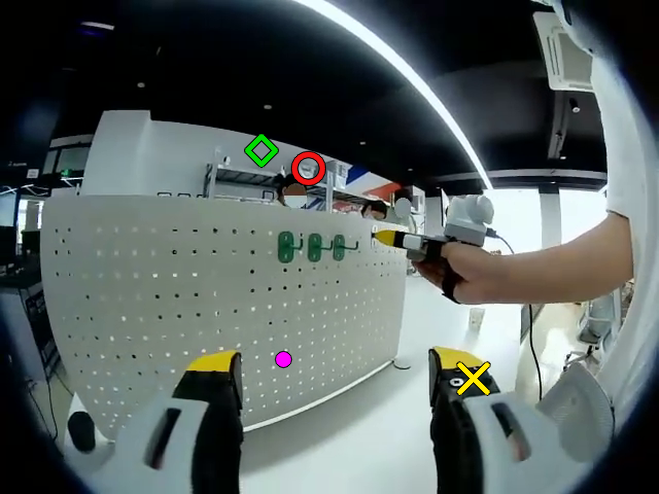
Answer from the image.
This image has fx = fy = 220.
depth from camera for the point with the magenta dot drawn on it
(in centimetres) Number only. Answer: 31.0
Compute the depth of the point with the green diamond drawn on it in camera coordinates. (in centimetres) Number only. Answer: 270.3
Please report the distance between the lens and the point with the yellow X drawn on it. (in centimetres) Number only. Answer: 6.8
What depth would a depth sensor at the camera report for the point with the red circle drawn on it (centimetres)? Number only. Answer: 274.5
